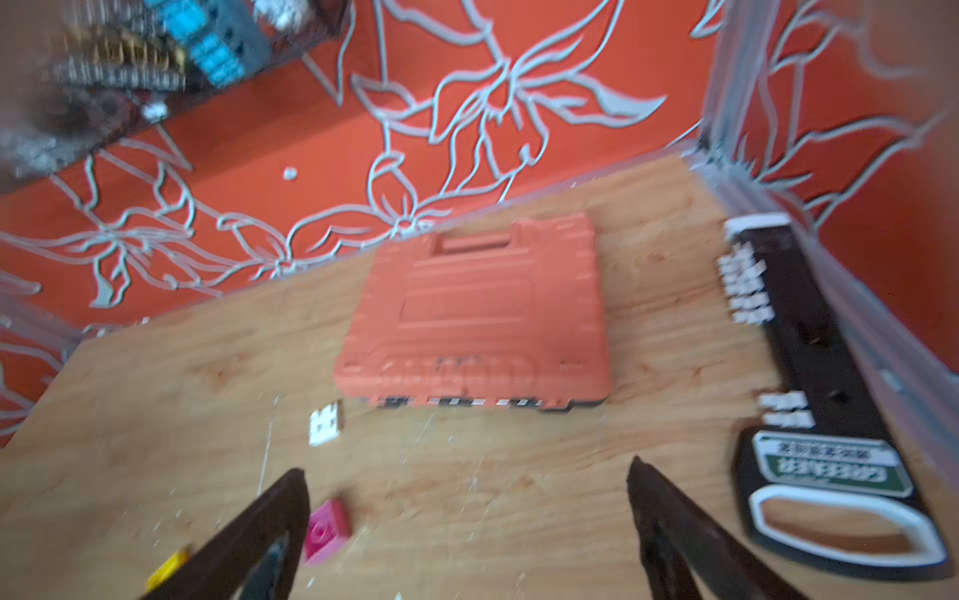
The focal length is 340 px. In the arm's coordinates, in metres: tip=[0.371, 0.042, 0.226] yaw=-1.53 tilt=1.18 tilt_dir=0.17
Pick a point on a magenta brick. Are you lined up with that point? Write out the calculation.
Magenta brick: pixel (325, 531)
Going straight down, the gripper lands at: (561, 553)
Error right in the image ≈ -0.197 m
Error up in the image ≈ 0.016 m
Image right, in the arm's axes = (cos(yaw), sin(yaw)) = (cos(-1.53), sin(-1.53)) = (0.041, -0.999)
Image up, in the arm's axes = (-sin(yaw), cos(yaw)) = (0.999, 0.041)
Move = error right · image right + error up · image up = -0.197 · (0.041, -0.999) + 0.016 · (0.999, 0.041) = (0.008, 0.197) m
Target = tip + move = (0.371, 0.042) + (0.008, 0.197) = (0.379, 0.239) m
Distance to move = √(0.008² + 0.197²) = 0.197 m
Lined up (within 0.02 m)? 0.197 ≥ 0.02, so no
